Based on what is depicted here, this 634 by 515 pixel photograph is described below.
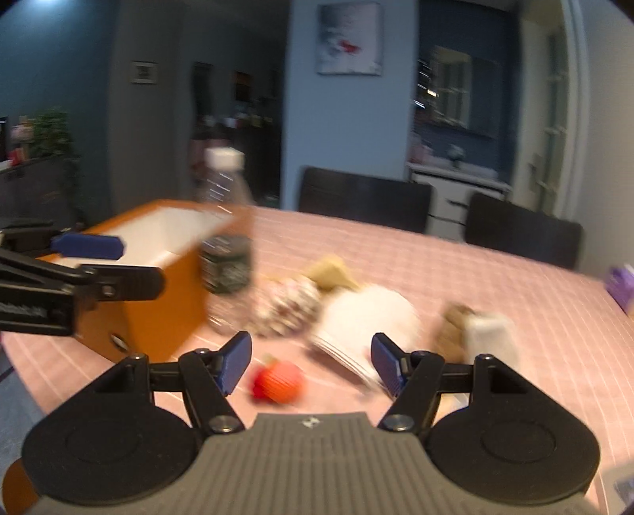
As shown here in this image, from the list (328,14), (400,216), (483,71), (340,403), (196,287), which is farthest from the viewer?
(483,71)

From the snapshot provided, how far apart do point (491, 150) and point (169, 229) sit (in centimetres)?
252.0

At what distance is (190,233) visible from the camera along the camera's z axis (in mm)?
521

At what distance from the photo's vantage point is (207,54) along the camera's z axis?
2.327m

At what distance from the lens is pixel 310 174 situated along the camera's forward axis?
87.5 cm

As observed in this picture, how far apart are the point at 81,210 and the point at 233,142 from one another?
1.860 metres

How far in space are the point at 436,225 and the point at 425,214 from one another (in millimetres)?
1343

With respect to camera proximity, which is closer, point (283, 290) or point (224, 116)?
point (283, 290)

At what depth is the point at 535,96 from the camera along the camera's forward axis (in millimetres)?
1301

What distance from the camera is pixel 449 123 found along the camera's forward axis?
207.1cm

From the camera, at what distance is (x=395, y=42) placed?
59.20 inches

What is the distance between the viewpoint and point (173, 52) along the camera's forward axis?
1.933 m

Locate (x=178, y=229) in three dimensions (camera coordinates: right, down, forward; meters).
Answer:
(-0.262, -0.074, 0.526)

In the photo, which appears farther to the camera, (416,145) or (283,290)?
(416,145)

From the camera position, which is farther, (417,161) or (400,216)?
(417,161)

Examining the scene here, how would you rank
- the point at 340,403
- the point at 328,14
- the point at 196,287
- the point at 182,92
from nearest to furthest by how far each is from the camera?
1. the point at 340,403
2. the point at 196,287
3. the point at 328,14
4. the point at 182,92

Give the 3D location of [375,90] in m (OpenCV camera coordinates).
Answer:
(0.410, -1.191, 1.709)

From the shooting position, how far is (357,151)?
1.943 meters

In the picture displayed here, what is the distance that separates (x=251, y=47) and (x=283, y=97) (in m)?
1.068

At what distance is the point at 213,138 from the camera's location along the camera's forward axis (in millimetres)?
2788

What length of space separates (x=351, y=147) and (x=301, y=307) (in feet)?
6.071

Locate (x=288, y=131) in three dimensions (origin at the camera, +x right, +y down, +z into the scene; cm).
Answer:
(-19.7, -101.7, 204.6)

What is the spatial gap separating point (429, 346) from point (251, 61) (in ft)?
12.827
